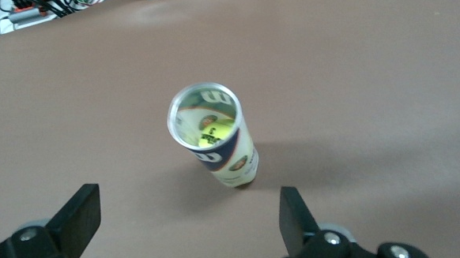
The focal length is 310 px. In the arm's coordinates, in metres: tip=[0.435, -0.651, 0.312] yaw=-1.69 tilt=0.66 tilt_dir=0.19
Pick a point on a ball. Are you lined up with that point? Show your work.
Ball: at (218, 129)
Where the gripper would land if lowered vertically: (256, 242)
Error right in the picture: about -0.019 m
Error up in the picture: about 0.113 m
Picture right, in the arm's axes = (cos(yaw), sin(yaw)) = (cos(-1.69), sin(-1.69)) = (-0.119, -0.993)
Picture up, in the arm's axes = (-sin(yaw), cos(yaw)) = (0.993, -0.119)
Move = error right * picture right + error up * picture up = -0.019 * (-0.119, -0.993) + 0.113 * (0.993, -0.119) = (0.114, 0.005) m
Target = tip + move = (0.435, -0.651) + (0.114, 0.005) = (0.549, -0.646) m
Distance to move = sqrt(0.114^2 + 0.005^2) = 0.114 m
Lined up (within 0.02 m)? 0.114 >= 0.02, so no
